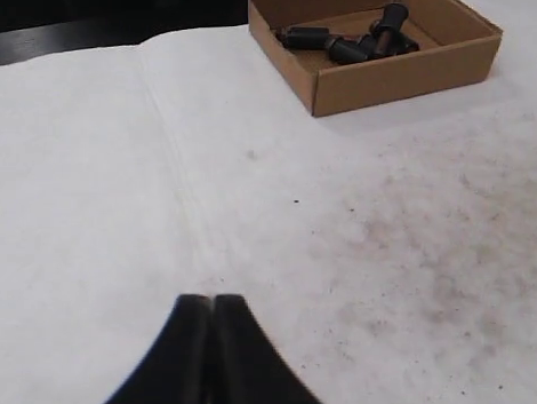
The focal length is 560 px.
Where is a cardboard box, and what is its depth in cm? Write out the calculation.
Pixel: (441, 68)
Edges: (268, 56), (477, 15)
Apparent size = √((477 - 268)² + (56 - 15)²) = 213 px
True size ≈ 17.2 cm
Depth = focal length × true size / apparent size = 560 × 17.2 / 213 = 45.2 cm
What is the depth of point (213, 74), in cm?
48.7
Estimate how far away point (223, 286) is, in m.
0.316
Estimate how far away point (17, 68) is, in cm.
51.4
